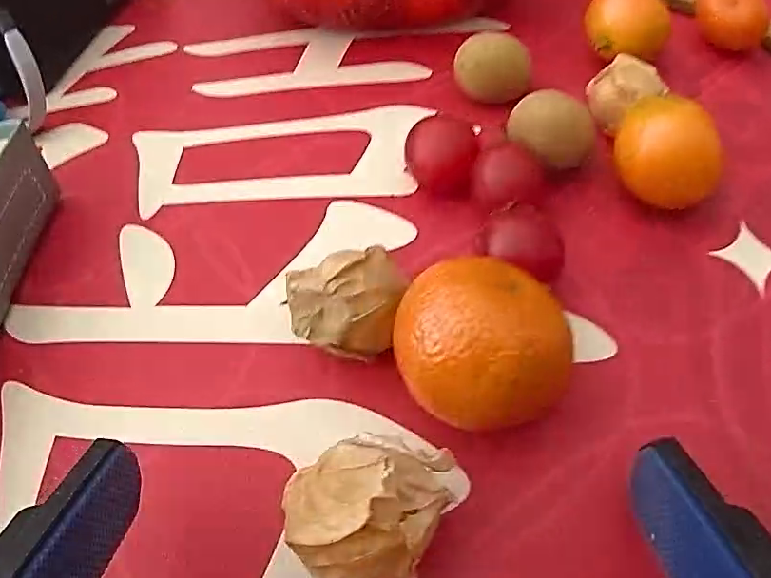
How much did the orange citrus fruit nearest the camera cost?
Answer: Can't tell from the photo.
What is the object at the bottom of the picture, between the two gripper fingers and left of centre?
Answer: It is a fruit wrapped in a dry, tan, papery husk.
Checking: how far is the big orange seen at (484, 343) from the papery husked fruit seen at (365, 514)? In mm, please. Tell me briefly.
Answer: Somewhere around 37 millimetres.
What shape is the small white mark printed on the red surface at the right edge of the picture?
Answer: A four-pointed star.
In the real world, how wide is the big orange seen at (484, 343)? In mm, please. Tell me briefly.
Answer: Looks like 34 millimetres.
